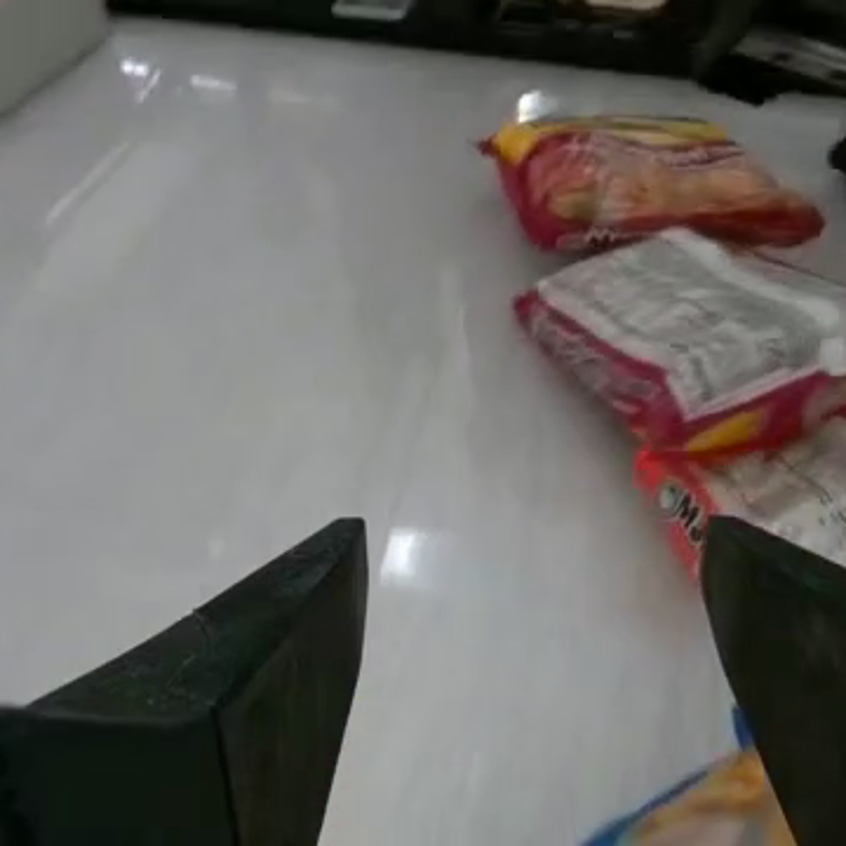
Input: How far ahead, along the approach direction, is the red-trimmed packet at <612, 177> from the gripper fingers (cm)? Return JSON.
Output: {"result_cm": 24.4}
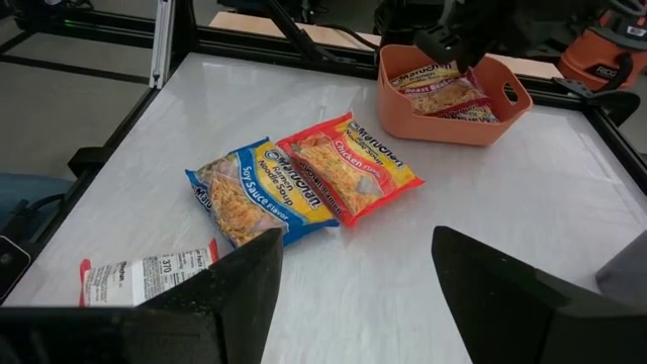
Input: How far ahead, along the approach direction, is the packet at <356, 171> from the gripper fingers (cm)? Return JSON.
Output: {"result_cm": 26.0}
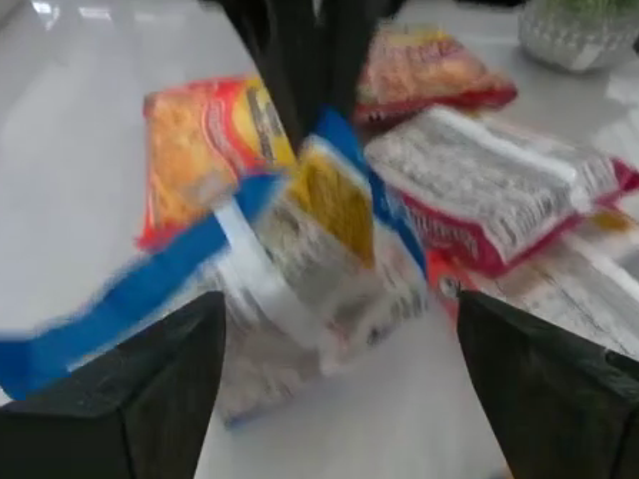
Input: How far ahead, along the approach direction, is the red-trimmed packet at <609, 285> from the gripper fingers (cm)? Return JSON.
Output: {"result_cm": 9.7}
